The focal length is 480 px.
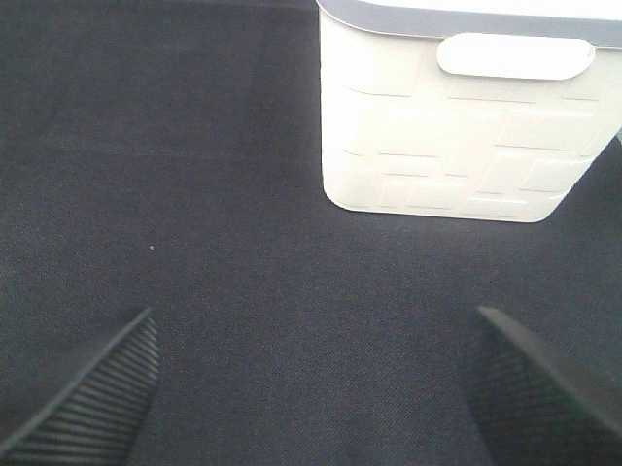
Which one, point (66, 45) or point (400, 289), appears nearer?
point (400, 289)

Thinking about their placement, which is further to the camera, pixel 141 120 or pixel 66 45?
pixel 66 45

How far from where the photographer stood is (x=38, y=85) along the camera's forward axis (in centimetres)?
55.5

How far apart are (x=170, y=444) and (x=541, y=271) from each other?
32.6 cm

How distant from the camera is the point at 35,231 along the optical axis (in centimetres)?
43.1

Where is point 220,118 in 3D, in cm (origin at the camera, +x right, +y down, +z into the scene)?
(-10.0, -10.7, 53.3)

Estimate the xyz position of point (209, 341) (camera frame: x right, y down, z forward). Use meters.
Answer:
(-0.078, 0.096, 0.373)

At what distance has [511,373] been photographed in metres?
0.096

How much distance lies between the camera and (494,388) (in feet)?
0.334

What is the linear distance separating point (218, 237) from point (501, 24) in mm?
277

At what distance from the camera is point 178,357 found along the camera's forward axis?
36.5 cm

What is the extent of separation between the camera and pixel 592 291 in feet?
1.354

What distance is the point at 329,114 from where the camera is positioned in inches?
14.42

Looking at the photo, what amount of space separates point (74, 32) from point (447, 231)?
0.522 meters

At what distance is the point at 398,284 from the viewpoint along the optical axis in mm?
410

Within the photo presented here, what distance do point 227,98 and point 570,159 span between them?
0.356 m

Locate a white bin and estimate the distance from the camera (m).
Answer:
(458,135), 0.358 m
